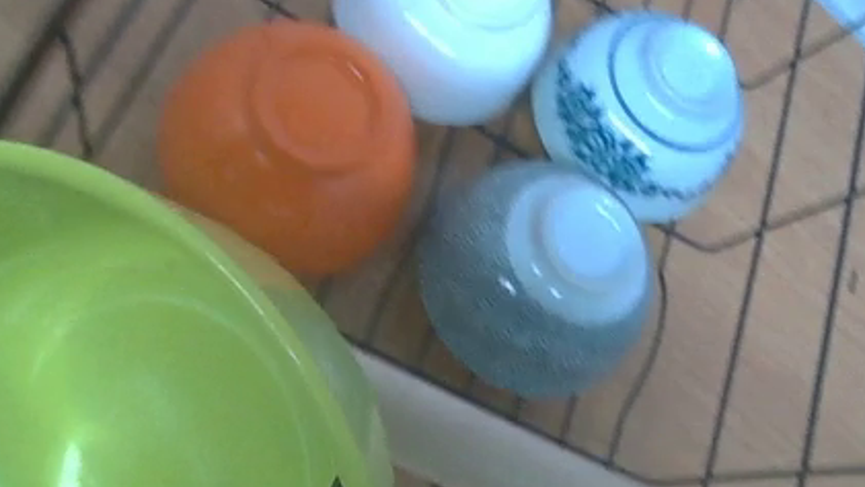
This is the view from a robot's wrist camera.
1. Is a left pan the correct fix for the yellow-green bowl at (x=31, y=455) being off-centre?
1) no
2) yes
2
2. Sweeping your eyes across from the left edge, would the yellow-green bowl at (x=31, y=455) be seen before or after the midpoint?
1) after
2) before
2
